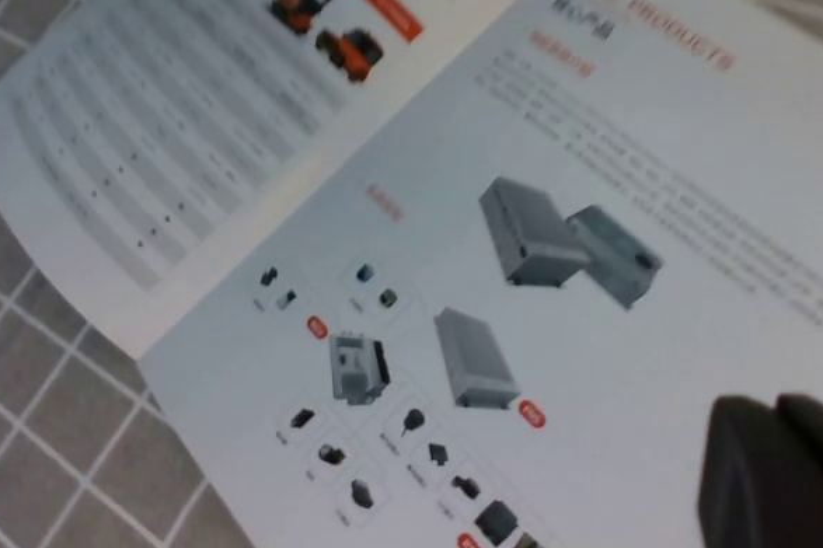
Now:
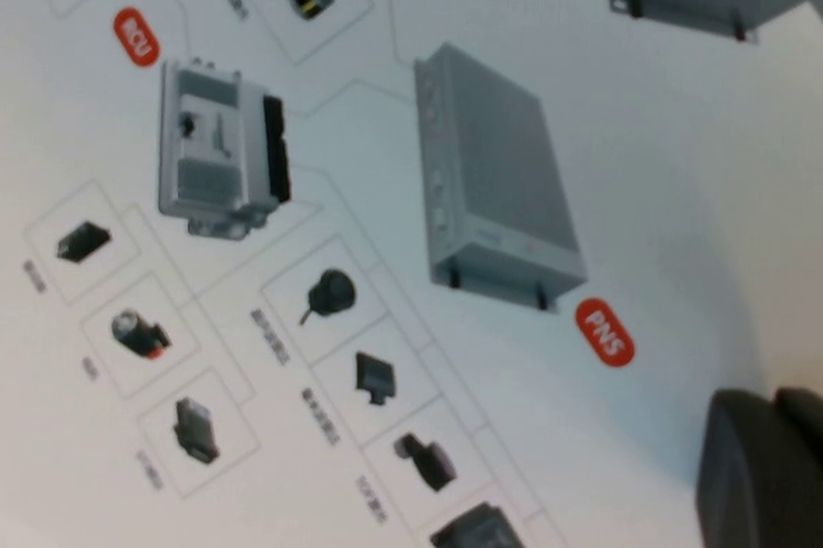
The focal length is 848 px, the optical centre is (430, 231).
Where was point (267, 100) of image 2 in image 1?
[375, 343]
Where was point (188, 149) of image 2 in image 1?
[344, 369]
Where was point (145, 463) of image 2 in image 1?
[340, 514]
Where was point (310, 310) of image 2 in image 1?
[405, 429]
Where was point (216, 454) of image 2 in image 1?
[372, 503]
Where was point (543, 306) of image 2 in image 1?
[504, 407]
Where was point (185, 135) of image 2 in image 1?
[342, 363]
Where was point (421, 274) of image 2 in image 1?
[451, 404]
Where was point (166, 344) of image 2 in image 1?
[343, 457]
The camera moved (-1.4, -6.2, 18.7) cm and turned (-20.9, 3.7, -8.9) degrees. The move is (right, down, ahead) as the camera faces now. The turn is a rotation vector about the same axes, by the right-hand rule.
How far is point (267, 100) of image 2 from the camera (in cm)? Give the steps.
In image 1: (375, 343)
Lens distortion: small
With the camera's turn undone = (375, 343) rotated by (20.9, -3.7, 8.9) degrees = (325, 15)
Parallax in y = 15 - 100 = -85 px
Pixels from centre = 15 - 231 = -216 px
Depth = (focal length * move down - pixels from centre * move ahead) / parallax = (848 * (-6.2) - (-216) * 18.7) / (-85) = (-5257.6 - (-4039.2)) / (-85) = -1218.4 / (-85) = 14.3 cm
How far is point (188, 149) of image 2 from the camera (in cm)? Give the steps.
In image 1: (344, 369)
Lens distortion: small
With the camera's turn undone = (344, 369) rotated by (20.9, -3.7, 8.9) degrees = (290, 37)
Parallax in y = 37 - 149 = -112 px
Pixels from centre = 37 - 231 = -194 px
Depth = (focal length * move down - pixels from centre * move ahead) / parallax = (848 * (-6.2) - (-194) * 18.7) / (-112) = (-5257.6 - (-3627.8)) / (-112) = -1629.8 / (-112) = 14.6 cm
